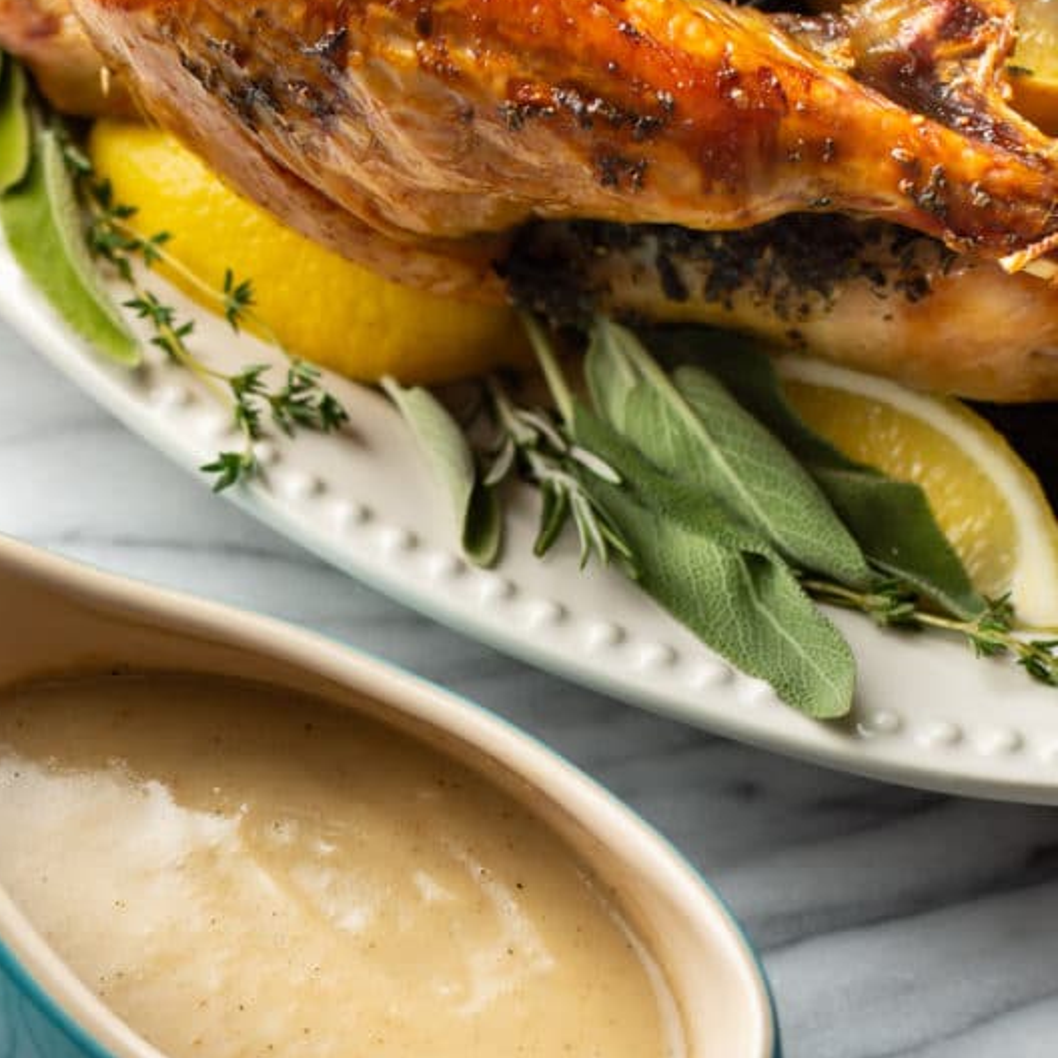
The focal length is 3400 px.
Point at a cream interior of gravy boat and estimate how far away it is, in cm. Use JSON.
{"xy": [63, 616], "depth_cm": 51.4}
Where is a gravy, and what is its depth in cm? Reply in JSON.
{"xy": [321, 918], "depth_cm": 50.4}
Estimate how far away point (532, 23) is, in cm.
52.4
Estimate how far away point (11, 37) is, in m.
0.623
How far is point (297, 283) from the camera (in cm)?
60.2
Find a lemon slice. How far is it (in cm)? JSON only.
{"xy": [299, 275], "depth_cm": 60.2}
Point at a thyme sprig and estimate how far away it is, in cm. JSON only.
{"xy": [127, 259], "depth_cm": 61.1}
